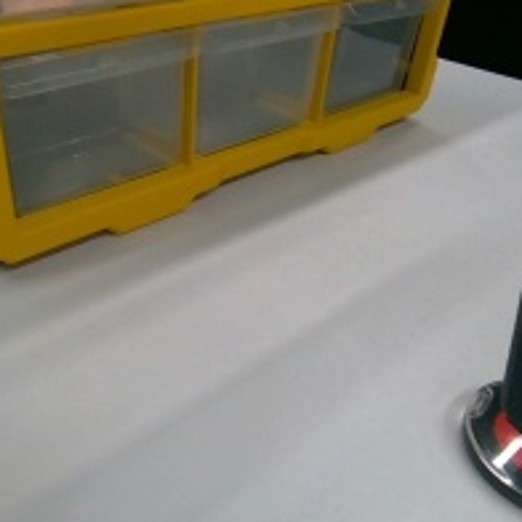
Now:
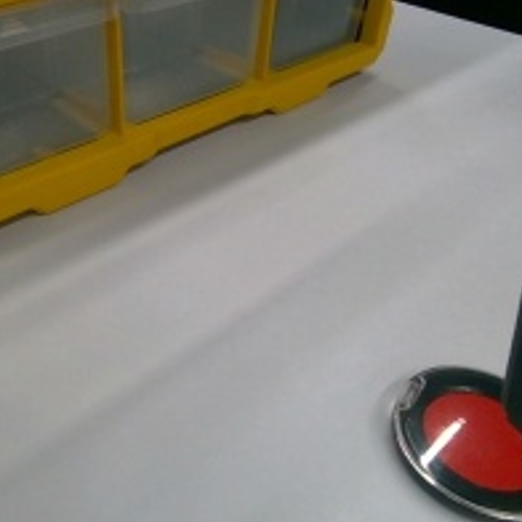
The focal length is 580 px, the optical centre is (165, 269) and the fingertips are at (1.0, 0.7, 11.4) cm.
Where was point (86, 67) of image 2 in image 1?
[159, 103]
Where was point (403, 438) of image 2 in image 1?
[476, 442]
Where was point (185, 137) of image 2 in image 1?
[246, 170]
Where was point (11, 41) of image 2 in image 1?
[107, 73]
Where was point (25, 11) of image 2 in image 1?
[116, 48]
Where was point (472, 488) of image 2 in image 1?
out of view
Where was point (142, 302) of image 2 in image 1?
[213, 315]
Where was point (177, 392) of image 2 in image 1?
[251, 397]
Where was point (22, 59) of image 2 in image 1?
[98, 96]
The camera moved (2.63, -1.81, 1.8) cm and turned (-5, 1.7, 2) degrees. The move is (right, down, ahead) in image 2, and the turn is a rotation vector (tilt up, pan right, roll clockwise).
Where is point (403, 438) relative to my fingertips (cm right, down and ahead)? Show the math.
Match in image 1: (476, 442)
Lens distortion: small
With the camera's turn undone = (476, 442) rotated by (5, -1.7, -2) degrees = (453, 376)
Parallax in y = 376 - 438 = -62 px
Pixels from centre = 376 - 269 = 107 px
Depth = (focal length × move down - pixels from centre × move ahead) / parallax = (580 × (-1.81) - 107 × 1.8) / (-62) = (-1049.8 - 192.6) / (-62) = -1242.4 / (-62) = 20.0 cm
Right of the camera = (x - centre x) × depth / focal length = (403 - 165) × 20.0 / 580 = 8.2 cm
Down from the camera = (y - centre y) × depth / focal length = (438 - 269) × 20.0 / 580 = 5.8 cm
Offset = (right, down, depth) - fingertips = (8.2, 5.8, 20.0) - (1.0, 0.7, 11.4) = (7.2, 5.1, 8.6) cm
If I closed now, would that point be between the fingertips? no
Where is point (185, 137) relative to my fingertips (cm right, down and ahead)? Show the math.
Match in image 1: (246, 170)
Lens distortion: small
With the camera's turn undone = (246, 170) rotated by (5, -1.7, -2) degrees = (225, 115)
Parallax in x = 225 - 185 = 40 px
Pixels from centre = 225 - 165 = 60 px
Depth = (focal length × move right - pixels from centre × move ahead) / parallax = (580 × 2.63 - 60 × 1.8) / 40 = (1525.4 - 108) / 40 = 1417.4 / 40 = 35.4 cm
Right of the camera = (x - centre x) × depth / focal length = (185 - 165) × 35.4 / 580 = 1.2 cm
Down from the camera = (y - centre y) × depth / focal length = (137 - 269) × 35.4 / 580 = -8.1 cm
Offset = (right, down, depth) - fingertips = (1.2, -8.1, 35.4) - (1.0, 0.7, 11.4) = (0.2, -8.8, 24.0) cm
If I closed now, would that point be between the fingertips? no
